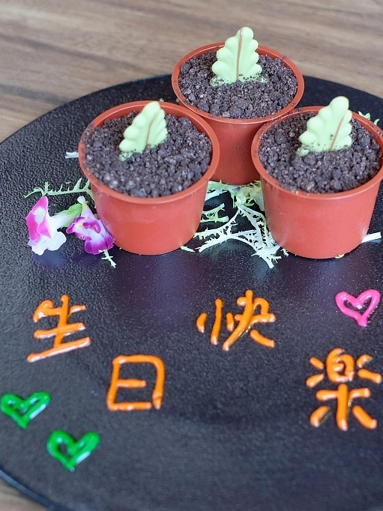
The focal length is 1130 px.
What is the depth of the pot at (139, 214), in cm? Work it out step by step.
Endpoints: (149, 100), (149, 255)
True size ≈ 8.0 cm
Size in the image = 255 − 100 = 155 px
Distance from the camera = focal length × true size / size in the image = 1130 × 8.0 / 155 = 58.3 cm
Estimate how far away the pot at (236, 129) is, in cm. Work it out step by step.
Endpoints: (223, 42), (223, 182)
True size ≈ 7.7 cm
Size in the image = 182 − 42 = 140 px
Distance from the camera = focal length × true size / size in the image = 1130 × 7.7 / 140 = 62.1 cm
